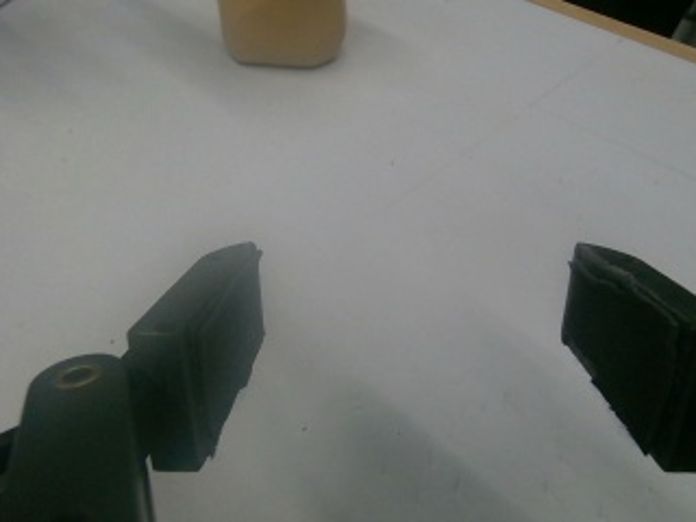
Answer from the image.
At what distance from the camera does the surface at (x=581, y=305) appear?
8.9cm.
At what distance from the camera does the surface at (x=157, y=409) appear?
7.0cm.
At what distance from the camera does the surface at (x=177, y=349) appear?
6.8cm.
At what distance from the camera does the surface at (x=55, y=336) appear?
14.2cm.
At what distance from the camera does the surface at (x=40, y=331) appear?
14.3cm.
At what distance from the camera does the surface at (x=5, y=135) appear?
20.5cm.
